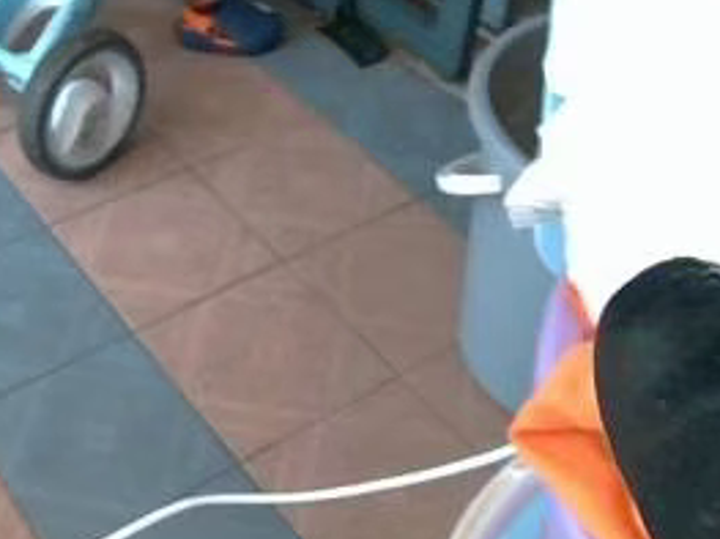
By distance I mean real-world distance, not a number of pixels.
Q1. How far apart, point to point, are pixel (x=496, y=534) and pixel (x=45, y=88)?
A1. 89.2 cm.

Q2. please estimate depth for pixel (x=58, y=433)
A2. 101.7 cm.

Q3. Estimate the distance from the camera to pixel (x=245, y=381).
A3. 108.1 cm.

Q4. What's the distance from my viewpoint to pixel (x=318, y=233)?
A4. 123.4 cm.

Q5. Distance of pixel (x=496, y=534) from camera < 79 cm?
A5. Yep.

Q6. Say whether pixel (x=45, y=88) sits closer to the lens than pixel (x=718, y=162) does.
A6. Nope.

